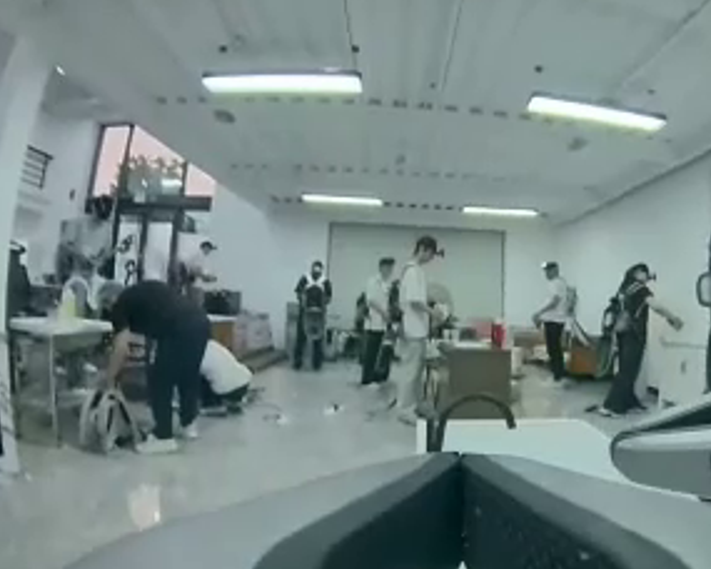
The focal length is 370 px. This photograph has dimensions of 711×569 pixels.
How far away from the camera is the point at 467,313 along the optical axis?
5299mm

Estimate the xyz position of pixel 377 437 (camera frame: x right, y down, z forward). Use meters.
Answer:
(0.149, 1.275, 3.049)

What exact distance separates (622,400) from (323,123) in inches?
177.59

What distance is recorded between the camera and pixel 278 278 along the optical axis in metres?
6.030

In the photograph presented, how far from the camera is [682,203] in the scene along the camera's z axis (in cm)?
328.4

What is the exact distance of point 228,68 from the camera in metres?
3.133

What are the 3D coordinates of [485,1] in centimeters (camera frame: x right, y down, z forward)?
(73.4, -183.7, 196.7)

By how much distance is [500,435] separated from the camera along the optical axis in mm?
1398

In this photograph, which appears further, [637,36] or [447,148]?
[447,148]

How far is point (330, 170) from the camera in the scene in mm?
5568

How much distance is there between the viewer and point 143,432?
107.88 inches

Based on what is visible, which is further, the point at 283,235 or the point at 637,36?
the point at 283,235

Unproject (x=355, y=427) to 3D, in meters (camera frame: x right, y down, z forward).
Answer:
(-0.033, 1.277, 3.315)

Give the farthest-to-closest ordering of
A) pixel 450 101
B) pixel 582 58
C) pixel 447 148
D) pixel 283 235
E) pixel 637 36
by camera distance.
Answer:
pixel 283 235, pixel 447 148, pixel 450 101, pixel 582 58, pixel 637 36

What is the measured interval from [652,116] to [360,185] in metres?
3.975

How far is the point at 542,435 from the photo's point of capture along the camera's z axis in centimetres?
135.0

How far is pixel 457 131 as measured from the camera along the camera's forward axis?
3.861m

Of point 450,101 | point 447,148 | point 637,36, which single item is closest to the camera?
point 637,36

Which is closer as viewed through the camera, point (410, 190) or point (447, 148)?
point (447, 148)

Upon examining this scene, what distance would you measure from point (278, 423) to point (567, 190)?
189.00 inches

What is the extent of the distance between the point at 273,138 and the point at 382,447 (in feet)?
12.313

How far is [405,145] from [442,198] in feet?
3.702

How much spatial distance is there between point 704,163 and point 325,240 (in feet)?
17.209
